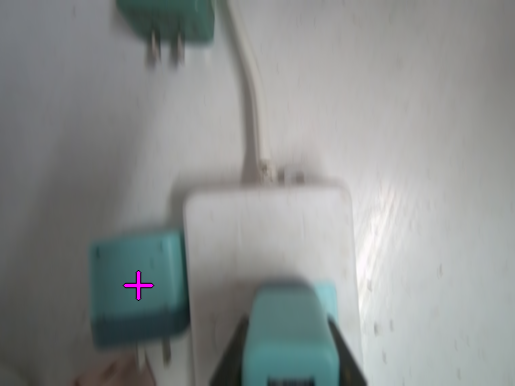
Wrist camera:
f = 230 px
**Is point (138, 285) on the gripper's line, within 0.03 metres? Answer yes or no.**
no

